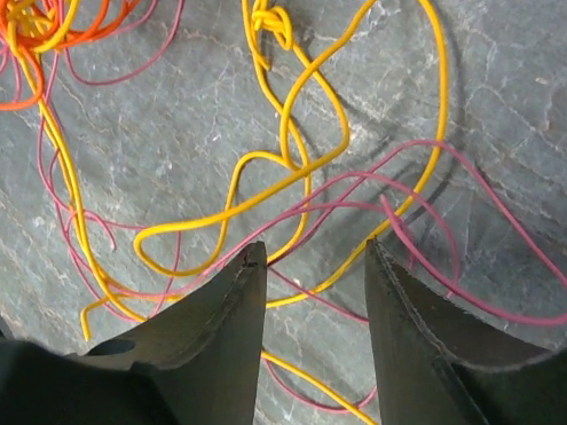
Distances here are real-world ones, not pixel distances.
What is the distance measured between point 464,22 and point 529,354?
91mm

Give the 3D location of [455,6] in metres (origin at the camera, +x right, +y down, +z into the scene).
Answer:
(0.046, -0.055, 0.127)

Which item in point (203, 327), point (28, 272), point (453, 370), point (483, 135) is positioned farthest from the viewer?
point (28, 272)

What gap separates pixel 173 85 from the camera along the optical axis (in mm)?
192

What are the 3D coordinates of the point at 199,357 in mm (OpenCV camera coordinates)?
(-12, 20, 72)

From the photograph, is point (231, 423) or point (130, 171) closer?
point (231, 423)

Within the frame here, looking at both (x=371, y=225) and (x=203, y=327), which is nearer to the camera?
(x=203, y=327)

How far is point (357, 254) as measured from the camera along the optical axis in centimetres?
16.1

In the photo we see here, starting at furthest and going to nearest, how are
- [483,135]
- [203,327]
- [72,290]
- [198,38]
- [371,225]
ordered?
[72,290], [198,38], [371,225], [483,135], [203,327]

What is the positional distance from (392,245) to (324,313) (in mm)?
38

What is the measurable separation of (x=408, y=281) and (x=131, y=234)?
0.15 metres

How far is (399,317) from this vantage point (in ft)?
0.29

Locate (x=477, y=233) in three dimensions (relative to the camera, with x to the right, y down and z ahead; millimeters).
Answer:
(55, 6, 137)

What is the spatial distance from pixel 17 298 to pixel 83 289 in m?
0.07

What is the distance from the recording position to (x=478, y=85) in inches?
5.04

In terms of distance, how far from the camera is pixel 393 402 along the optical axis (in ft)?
0.32

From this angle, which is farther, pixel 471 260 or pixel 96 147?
pixel 96 147

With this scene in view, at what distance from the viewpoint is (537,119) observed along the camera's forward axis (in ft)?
0.40

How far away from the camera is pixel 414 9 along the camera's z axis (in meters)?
0.13

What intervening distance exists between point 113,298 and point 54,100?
96 millimetres

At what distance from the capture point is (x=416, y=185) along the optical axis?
144 millimetres

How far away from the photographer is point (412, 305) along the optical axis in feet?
0.31

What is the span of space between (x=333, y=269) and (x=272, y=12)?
0.09 meters
